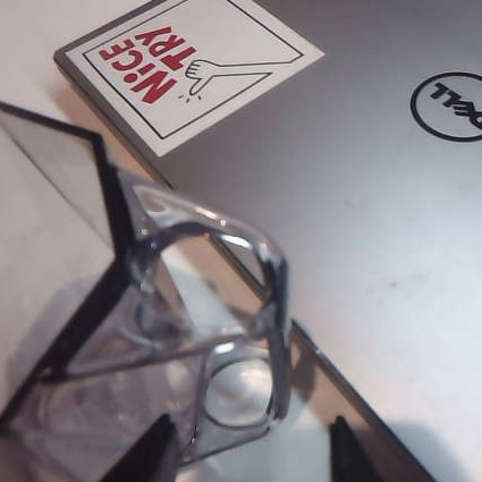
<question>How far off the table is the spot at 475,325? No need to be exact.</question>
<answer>Its height is 2 cm.</answer>
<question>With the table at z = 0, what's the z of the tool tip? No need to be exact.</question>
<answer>The drop is 8 cm.</answer>
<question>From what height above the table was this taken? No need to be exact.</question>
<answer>It's 18 cm up.</answer>
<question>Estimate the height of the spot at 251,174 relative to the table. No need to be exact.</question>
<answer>Its height is 2 cm.</answer>
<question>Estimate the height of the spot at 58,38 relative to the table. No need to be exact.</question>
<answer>Its height is 0 cm.</answer>
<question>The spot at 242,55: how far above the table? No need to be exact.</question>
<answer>It's 2 cm up.</answer>
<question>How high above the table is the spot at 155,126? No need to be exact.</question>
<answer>It's 2 cm up.</answer>
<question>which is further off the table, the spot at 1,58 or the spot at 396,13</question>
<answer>The spot at 396,13 is higher.</answer>
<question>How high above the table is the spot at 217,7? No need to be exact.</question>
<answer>It's 2 cm up.</answer>
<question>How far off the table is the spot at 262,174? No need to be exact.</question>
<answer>It's 2 cm up.</answer>
